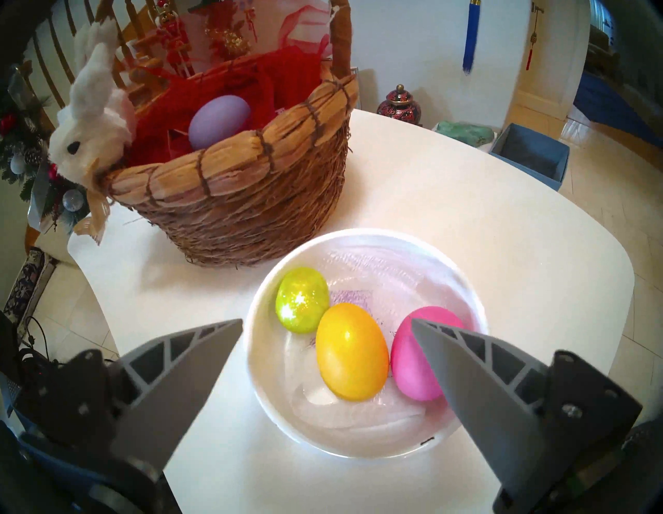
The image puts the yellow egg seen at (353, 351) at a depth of 5 inches.
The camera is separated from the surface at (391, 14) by 39 inches.
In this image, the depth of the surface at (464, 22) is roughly 34 inches.
